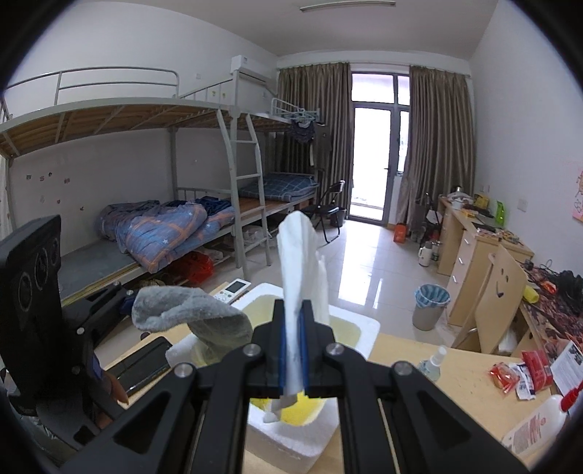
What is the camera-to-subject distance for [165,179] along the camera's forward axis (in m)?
2.127

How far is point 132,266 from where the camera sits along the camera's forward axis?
1.166m

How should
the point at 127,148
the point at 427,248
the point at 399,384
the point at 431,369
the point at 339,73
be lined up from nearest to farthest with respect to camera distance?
the point at 399,384 < the point at 431,369 < the point at 127,148 < the point at 427,248 < the point at 339,73

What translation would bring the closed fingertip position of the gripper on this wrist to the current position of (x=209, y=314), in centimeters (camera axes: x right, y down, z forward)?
(-6.6, 1.5, 3.2)

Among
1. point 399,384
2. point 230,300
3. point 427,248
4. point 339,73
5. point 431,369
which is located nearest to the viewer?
point 399,384

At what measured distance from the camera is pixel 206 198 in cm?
190.2

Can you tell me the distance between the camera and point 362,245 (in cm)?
274.1

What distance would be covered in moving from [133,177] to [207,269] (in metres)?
1.278

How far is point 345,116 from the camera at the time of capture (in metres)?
3.012

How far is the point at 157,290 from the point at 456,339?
60.58 inches

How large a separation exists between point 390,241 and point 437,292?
1.621 metres

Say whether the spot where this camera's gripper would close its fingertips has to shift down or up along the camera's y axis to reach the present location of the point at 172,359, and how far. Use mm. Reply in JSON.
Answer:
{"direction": "down", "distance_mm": 72}

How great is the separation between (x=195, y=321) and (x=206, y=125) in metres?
2.692

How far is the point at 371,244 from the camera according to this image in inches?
109.34

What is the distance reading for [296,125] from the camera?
246.0 centimetres

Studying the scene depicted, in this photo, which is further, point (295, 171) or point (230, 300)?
point (295, 171)

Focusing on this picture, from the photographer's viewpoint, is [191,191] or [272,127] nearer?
[191,191]

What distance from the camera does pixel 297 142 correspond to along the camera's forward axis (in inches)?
137.91

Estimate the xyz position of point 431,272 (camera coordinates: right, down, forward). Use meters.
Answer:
(1.534, 0.268, 2.105)

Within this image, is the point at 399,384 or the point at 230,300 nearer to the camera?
the point at 399,384

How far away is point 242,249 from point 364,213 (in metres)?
2.525

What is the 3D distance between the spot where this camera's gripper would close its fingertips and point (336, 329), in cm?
14.6

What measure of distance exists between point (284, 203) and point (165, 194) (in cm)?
146.1

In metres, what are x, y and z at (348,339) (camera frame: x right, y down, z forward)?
(0.066, 0.108, 0.243)

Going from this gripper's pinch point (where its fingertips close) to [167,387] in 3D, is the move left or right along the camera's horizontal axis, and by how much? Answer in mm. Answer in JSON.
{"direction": "left", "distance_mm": 41}

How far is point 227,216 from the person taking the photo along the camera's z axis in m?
1.803

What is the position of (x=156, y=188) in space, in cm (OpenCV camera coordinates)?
(-147.7, -65.4, 206.0)
